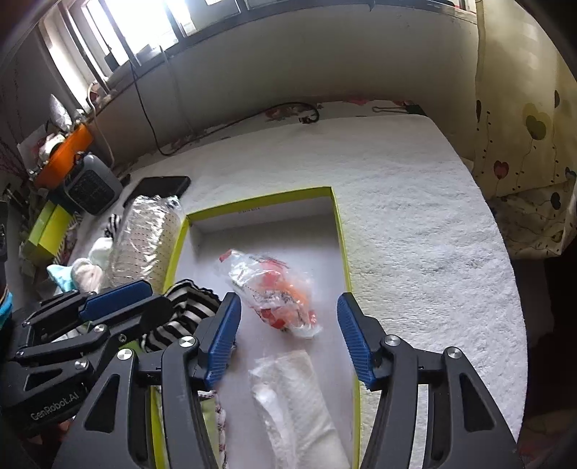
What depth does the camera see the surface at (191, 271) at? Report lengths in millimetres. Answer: about 206 millimetres
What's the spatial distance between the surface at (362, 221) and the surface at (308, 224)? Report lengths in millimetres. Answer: about 51 millimetres
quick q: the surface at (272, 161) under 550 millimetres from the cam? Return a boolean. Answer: true
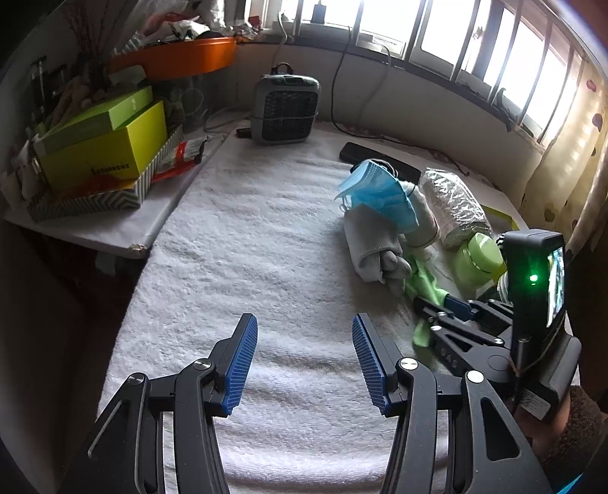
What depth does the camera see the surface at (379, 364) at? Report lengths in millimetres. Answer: about 79 millimetres
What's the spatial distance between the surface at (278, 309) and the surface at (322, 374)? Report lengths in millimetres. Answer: about 69 millimetres
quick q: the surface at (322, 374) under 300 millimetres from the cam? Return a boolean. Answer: true
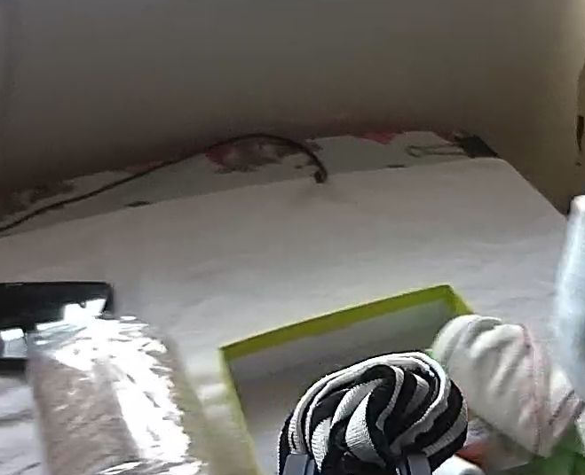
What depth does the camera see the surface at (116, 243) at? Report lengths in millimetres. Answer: about 426 millimetres
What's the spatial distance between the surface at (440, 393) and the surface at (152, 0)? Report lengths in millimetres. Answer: about 458 millimetres
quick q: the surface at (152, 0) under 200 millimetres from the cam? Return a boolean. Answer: false
